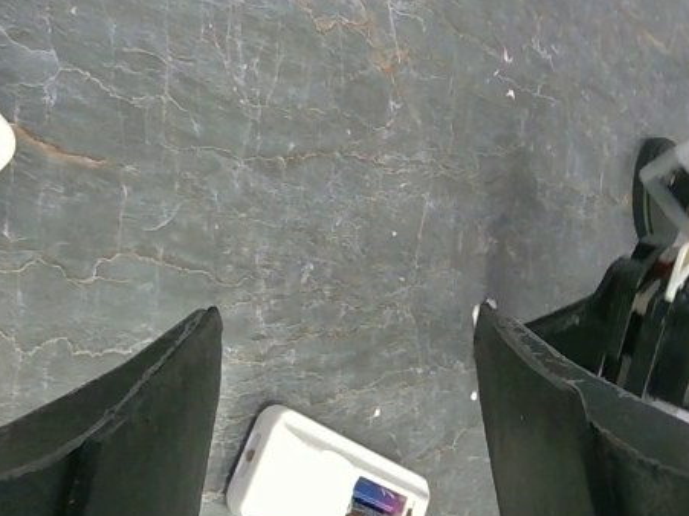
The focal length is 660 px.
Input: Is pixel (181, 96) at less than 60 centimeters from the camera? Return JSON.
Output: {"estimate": true}
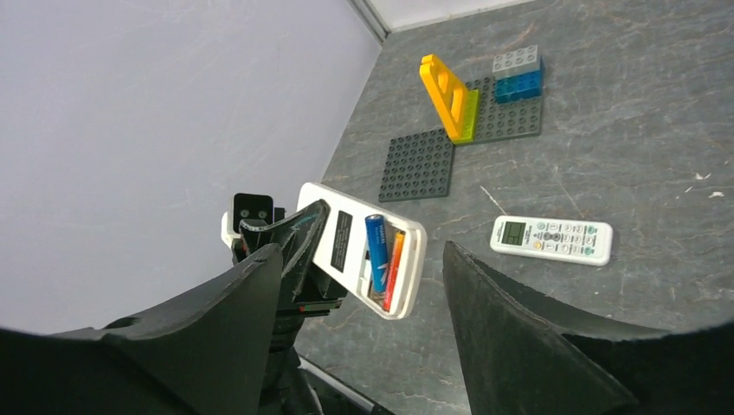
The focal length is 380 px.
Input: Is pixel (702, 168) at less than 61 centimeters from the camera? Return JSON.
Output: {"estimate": true}
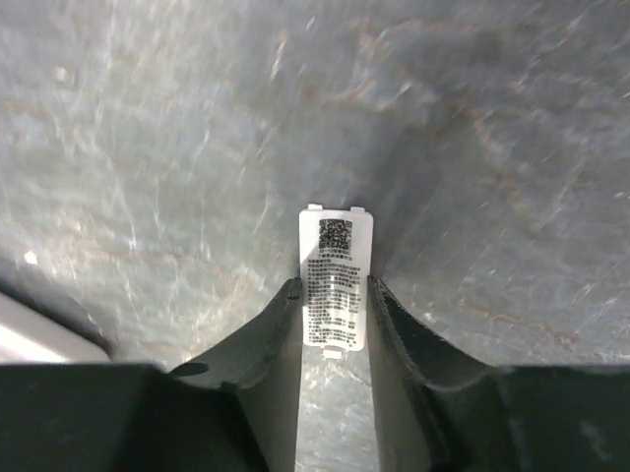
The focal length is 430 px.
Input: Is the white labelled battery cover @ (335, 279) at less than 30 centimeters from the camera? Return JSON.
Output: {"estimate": true}
